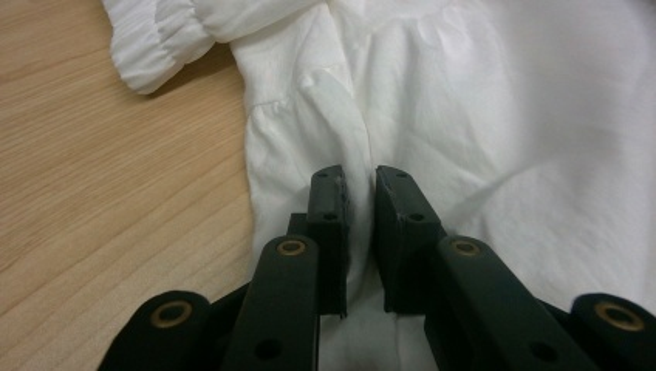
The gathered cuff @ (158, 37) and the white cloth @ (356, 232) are 104 mm apart.
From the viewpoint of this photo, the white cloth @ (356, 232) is 96 mm away.
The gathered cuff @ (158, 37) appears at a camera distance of 125 mm.
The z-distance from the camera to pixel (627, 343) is 50 mm.
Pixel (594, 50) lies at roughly 165 mm from the camera.
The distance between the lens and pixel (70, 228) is 113 mm.
